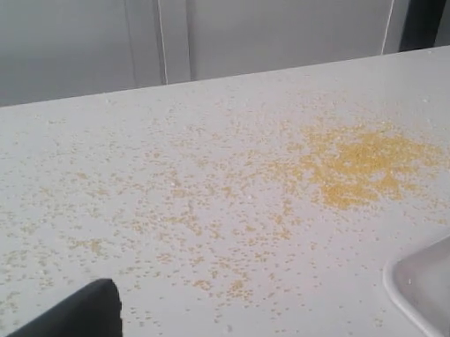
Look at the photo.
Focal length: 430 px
Q1. How far is it, along the gripper's heading, from the fingertips to the white tray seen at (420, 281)?
A1. 15.1 centimeters.

Q2. aim check on the white tray, tolerance 5 centimeters
A2. No.

